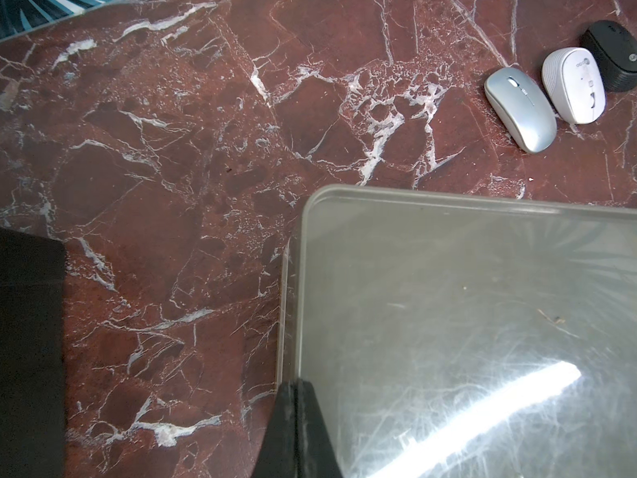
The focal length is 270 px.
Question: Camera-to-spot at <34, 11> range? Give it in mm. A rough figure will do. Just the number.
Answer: 295

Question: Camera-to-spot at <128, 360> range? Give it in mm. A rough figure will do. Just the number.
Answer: 271

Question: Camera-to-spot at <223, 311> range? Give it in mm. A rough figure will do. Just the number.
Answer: 294

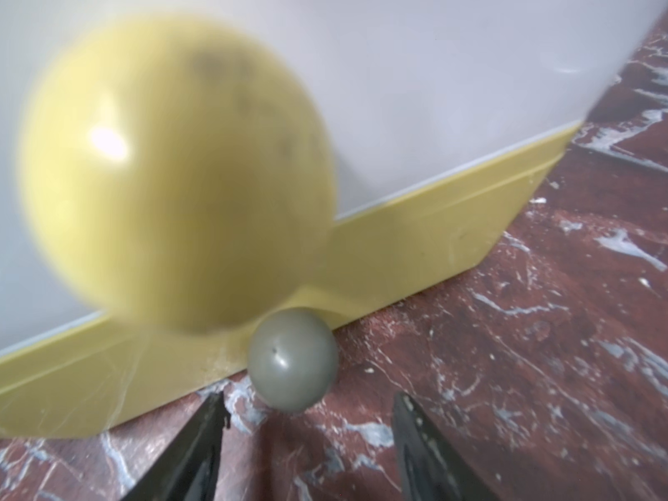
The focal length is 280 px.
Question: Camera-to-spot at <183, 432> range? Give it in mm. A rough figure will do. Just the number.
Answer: 71

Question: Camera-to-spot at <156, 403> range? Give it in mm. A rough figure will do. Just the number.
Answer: 104

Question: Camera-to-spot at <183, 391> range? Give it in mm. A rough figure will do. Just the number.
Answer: 106

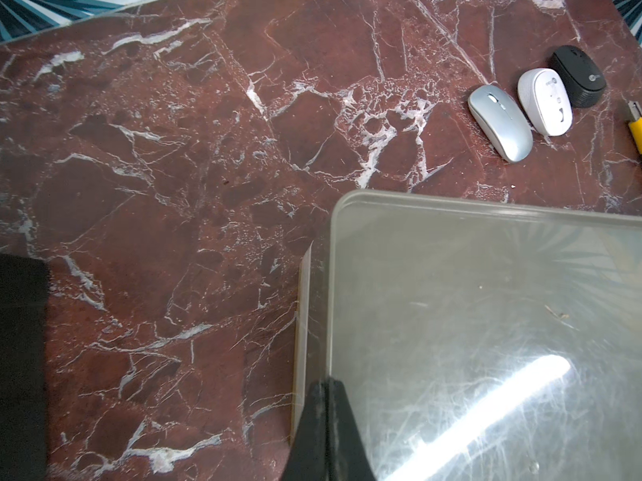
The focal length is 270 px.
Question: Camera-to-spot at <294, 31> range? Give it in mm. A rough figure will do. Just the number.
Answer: 362

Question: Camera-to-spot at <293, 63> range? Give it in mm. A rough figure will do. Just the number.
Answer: 354

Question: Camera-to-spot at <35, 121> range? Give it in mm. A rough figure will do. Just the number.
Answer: 300

